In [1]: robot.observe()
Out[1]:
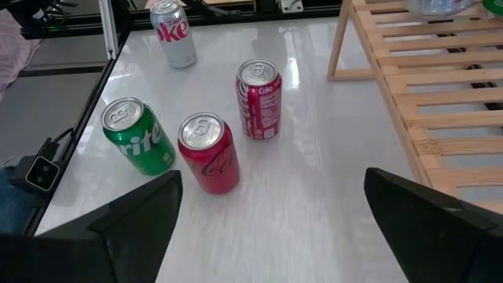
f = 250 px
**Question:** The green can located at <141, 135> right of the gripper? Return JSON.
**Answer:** {"value": false}

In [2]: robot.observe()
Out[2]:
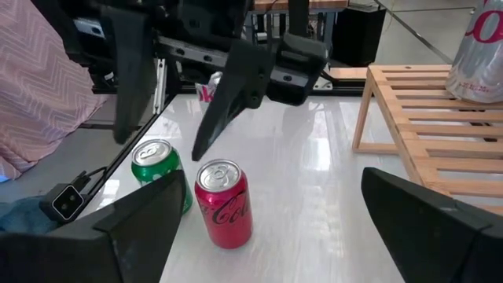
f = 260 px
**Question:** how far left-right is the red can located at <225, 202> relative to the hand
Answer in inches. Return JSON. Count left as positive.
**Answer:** {"left_in": 1.6}

